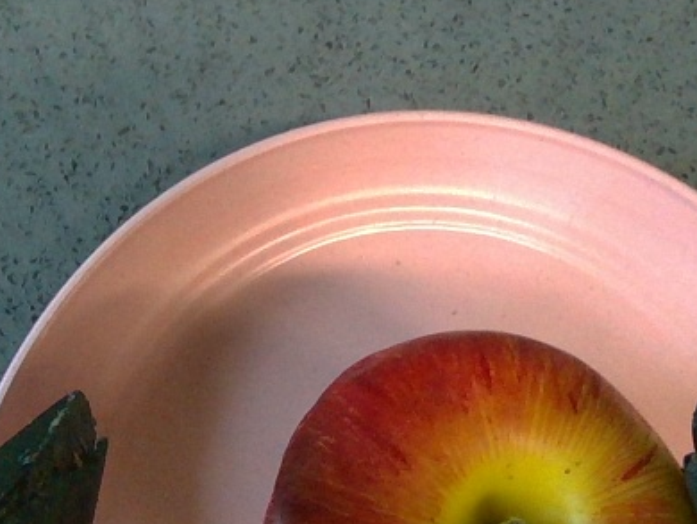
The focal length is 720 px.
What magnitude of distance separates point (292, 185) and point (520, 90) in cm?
9.1

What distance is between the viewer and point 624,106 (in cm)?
22.5

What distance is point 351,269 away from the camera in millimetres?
184

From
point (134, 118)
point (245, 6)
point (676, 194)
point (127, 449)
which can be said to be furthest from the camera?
point (245, 6)

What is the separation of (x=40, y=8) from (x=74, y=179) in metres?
0.067

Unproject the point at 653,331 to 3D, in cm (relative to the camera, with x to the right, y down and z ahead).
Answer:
(7.6, 1.7, 18.1)

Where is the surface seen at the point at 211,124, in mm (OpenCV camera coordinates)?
(-40, -40, 208)

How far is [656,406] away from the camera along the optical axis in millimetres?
177

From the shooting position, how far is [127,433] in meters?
0.158

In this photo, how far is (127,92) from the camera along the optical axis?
210mm

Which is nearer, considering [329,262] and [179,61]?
[329,262]

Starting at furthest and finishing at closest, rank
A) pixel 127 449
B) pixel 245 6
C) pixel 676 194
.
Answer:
pixel 245 6, pixel 676 194, pixel 127 449

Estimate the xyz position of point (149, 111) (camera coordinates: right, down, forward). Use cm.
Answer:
(-5.9, -4.4, 20.7)

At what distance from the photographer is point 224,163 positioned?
0.551ft

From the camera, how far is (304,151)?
0.571 feet

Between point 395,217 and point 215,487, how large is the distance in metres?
0.080

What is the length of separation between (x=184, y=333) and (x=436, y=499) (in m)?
0.086

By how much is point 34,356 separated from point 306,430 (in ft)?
0.222

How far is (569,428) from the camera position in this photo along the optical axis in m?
0.108

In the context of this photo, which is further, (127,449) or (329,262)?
(329,262)

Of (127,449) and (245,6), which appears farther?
(245,6)

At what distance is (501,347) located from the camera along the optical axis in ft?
0.376
